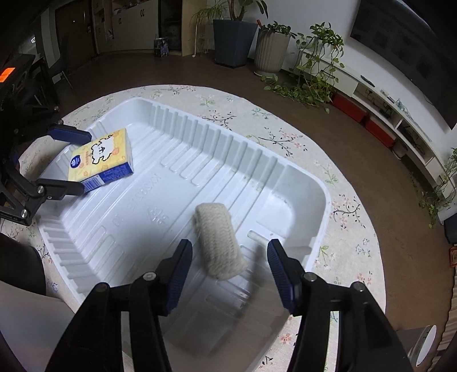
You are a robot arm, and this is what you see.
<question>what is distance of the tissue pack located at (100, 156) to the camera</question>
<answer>Maybe 13.6 cm.</answer>
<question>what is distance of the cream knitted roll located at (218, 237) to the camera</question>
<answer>Maybe 11.7 cm.</answer>
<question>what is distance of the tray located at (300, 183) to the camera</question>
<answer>Maybe 15.0 cm.</answer>
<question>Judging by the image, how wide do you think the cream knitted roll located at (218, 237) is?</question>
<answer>Just about 2.7 cm.</answer>
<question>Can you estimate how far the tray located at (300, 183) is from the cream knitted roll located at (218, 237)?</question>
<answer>Roughly 8.8 cm in a straight line.</answer>
